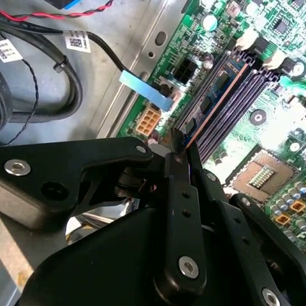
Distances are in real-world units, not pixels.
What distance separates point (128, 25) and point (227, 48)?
0.065 metres

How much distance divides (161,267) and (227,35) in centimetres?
14.0

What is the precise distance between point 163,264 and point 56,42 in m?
0.157

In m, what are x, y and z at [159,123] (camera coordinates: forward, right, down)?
(0.180, 0.005, -0.021)

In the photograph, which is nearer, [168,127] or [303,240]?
[168,127]

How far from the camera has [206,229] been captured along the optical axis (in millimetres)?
90

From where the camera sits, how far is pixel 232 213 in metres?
0.093

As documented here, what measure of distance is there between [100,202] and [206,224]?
0.147ft

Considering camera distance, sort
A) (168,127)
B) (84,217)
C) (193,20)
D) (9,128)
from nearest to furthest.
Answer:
(193,20) < (168,127) < (9,128) < (84,217)

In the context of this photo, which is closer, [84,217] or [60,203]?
[60,203]

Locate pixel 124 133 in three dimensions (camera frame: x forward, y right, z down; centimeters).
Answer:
(18.8, -2.1, -1.4)

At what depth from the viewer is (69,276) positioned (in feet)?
0.185

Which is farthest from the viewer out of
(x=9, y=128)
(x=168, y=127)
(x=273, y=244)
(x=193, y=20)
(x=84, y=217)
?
(x=84, y=217)

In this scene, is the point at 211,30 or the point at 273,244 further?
the point at 211,30

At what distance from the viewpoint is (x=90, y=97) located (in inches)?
7.51

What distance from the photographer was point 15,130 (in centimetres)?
20.6

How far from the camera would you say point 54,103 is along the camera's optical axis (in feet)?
0.634

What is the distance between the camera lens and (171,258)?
0.206 feet

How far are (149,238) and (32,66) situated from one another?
15.7 centimetres

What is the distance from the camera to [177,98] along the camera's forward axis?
0.540 feet

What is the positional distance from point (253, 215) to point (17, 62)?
179 millimetres

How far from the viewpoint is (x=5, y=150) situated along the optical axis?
75 millimetres

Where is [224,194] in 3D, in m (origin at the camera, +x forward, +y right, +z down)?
(0.114, 0.033, 0.019)
